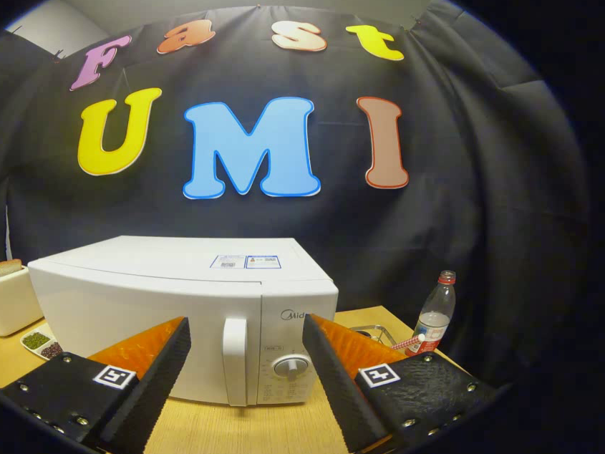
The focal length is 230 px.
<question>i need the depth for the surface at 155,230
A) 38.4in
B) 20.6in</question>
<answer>B)</answer>
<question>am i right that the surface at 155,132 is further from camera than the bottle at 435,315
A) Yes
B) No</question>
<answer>A)</answer>
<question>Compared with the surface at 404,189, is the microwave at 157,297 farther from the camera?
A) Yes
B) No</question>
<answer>B)</answer>
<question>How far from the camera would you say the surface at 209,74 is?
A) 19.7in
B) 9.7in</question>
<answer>A)</answer>
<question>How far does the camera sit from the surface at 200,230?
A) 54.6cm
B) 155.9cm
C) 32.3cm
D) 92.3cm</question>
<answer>A)</answer>
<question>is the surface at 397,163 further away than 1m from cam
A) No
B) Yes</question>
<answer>A)</answer>
